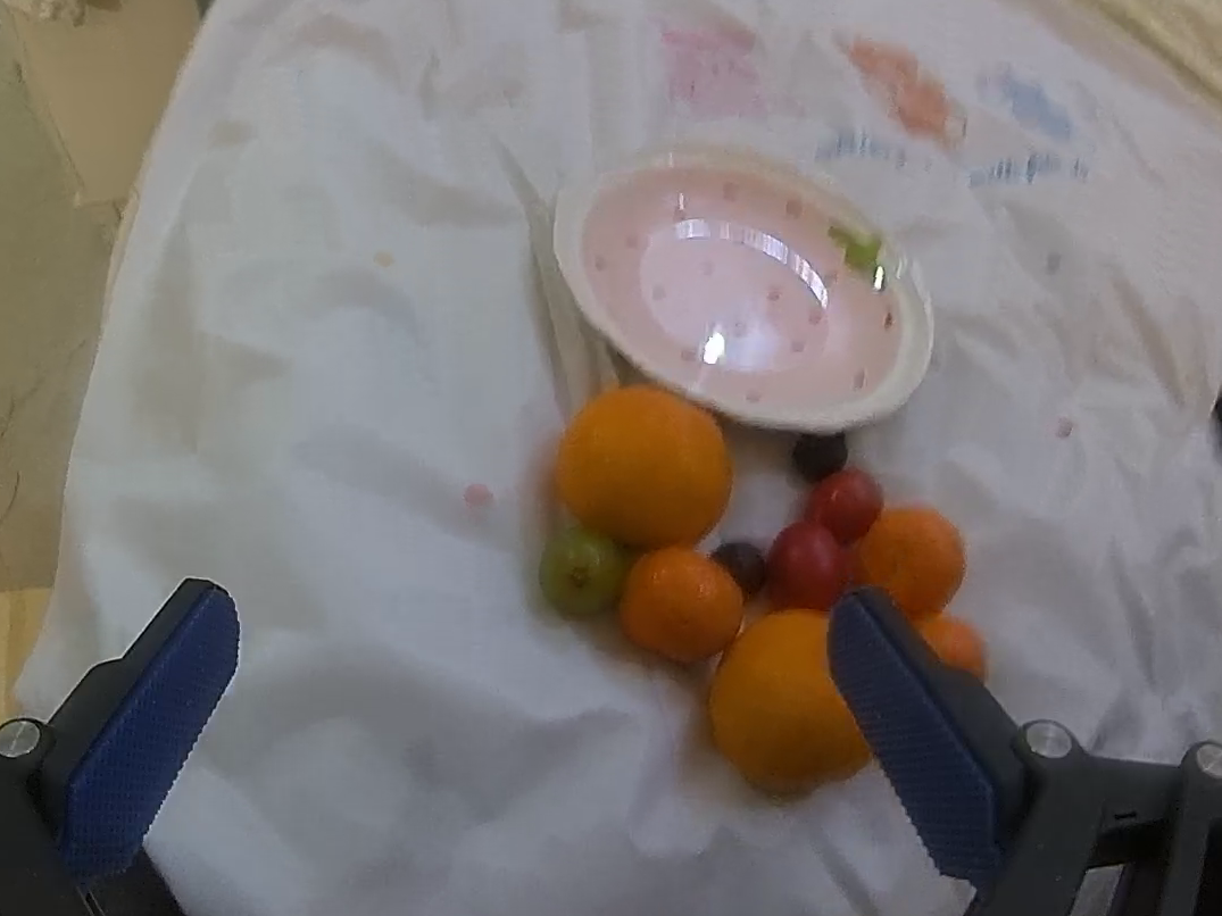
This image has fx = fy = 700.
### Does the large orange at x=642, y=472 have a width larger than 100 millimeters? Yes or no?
no

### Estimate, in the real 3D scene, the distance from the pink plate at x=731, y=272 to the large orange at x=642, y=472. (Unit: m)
~0.17 meters

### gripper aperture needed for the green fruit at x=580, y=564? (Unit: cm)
~3 centimeters

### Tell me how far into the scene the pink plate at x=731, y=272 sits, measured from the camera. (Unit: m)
~0.36 meters

